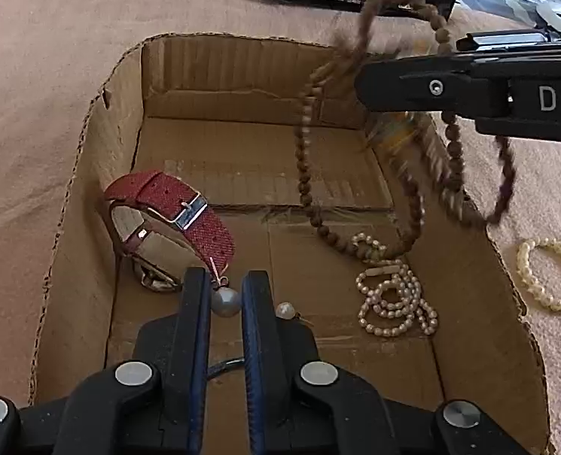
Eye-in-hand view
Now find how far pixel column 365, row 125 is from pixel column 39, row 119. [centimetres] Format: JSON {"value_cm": 22.7}
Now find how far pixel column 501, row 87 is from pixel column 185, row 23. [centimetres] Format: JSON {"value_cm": 36.2}
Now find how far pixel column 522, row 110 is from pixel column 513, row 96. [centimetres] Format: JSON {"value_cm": 0.4}
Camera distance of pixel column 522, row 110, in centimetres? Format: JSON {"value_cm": 9.2}
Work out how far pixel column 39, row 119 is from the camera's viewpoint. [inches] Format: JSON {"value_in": 11.0}
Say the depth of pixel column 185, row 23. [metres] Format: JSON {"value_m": 0.393}
